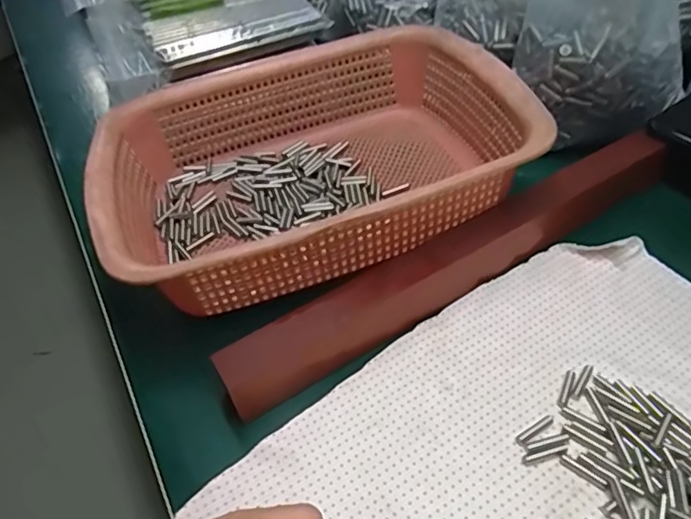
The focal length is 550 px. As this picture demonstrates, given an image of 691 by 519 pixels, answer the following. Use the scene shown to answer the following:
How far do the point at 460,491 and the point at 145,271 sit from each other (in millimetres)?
200

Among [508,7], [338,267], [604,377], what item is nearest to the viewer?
[604,377]

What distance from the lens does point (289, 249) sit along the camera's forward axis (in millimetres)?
327

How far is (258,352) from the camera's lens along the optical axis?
0.311 metres

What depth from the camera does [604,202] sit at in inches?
15.49

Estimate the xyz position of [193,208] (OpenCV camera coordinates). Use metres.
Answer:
(-0.120, -0.040, 0.434)

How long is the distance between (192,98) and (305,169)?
0.355ft

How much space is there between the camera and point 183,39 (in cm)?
45.8

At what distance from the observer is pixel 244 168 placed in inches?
18.52

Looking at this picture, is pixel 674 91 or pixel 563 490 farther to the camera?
pixel 674 91

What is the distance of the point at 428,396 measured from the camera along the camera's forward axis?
31.3 centimetres

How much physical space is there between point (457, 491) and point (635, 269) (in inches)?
7.72

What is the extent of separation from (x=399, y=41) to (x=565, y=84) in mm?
144

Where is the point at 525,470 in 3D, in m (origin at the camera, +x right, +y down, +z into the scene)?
(0.091, 0.106, 0.278)

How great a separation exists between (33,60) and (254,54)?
0.397 meters

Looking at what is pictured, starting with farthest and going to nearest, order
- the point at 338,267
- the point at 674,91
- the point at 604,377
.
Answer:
the point at 674,91 > the point at 338,267 > the point at 604,377

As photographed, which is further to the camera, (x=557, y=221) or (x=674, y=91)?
(x=674, y=91)

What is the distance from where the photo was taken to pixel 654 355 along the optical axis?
31.8 cm

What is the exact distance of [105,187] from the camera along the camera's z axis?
0.363 m

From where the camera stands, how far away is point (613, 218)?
428mm

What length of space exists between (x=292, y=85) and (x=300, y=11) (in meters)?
0.065

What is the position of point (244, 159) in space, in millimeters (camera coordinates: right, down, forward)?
(-88, -87, 477)
